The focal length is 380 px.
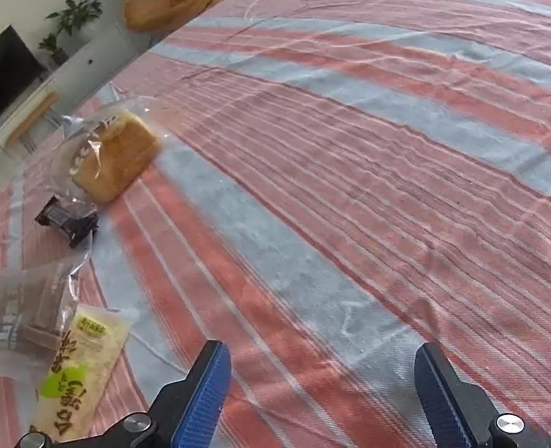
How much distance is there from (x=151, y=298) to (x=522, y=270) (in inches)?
7.28

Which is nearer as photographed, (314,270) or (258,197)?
(314,270)

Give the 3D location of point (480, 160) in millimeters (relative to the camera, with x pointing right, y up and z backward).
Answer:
(100, 33, -165)

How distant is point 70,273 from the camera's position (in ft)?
0.756

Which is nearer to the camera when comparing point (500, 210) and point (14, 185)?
point (500, 210)

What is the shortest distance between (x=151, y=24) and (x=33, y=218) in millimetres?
1781

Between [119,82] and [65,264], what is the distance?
41.4 cm

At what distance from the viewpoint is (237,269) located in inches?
7.38

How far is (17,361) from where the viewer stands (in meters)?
0.199

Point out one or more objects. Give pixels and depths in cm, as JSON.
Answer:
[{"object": "bright green label", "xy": [55, 381], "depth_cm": 16.6}]

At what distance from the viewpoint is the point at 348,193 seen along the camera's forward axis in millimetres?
188

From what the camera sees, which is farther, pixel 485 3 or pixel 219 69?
pixel 219 69

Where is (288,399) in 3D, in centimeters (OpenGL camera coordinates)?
(0.4, -6.7, -13.4)

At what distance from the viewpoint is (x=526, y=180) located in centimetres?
14.6

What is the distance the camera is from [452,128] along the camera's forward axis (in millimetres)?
185

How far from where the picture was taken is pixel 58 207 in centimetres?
30.6

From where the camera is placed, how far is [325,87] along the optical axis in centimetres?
26.1

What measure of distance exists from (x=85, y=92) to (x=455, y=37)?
2.804 meters
